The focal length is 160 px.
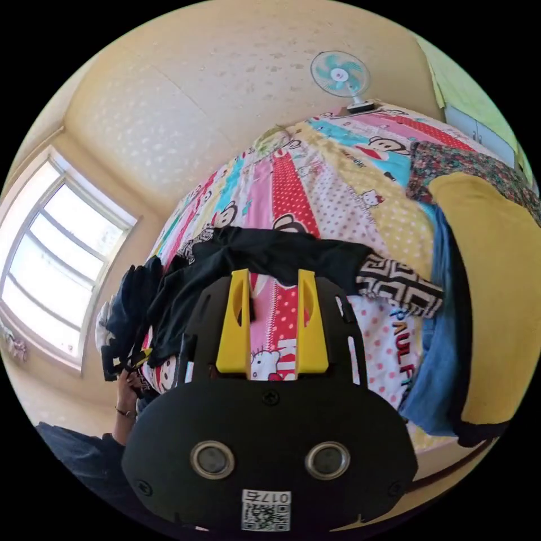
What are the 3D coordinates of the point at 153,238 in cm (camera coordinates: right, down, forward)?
(-164.8, -51.0, 181.8)

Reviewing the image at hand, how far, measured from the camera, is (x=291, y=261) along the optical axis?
36.0cm

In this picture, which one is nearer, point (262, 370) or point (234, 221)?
point (262, 370)

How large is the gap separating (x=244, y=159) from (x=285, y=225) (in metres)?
1.170

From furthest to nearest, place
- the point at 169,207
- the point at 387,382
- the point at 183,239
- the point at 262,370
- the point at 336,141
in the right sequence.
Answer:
1. the point at 169,207
2. the point at 183,239
3. the point at 336,141
4. the point at 262,370
5. the point at 387,382

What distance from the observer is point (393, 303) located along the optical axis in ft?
0.668

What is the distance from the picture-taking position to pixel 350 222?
34.0 centimetres

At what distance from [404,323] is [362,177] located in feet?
1.376

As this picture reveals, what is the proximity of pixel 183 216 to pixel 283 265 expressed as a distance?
1.311m

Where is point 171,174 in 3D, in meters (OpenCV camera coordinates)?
(-1.227, -1.232, 1.495)

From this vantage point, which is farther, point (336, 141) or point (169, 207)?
point (169, 207)

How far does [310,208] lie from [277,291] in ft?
0.862

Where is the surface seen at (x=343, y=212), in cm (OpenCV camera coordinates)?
(18.4, -15.9, 36.1)

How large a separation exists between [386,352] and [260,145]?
1412 millimetres

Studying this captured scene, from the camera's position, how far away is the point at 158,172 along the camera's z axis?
1.434 m

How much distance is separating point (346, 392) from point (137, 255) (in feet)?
7.701

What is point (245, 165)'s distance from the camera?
1.049 meters

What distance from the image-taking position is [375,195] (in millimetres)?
330

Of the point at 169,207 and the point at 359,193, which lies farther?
the point at 169,207

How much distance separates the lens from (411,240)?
0.793 ft

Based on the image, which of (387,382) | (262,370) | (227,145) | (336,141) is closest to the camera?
(387,382)

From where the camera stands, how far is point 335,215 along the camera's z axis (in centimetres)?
37.2

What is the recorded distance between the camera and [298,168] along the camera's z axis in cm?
58.0
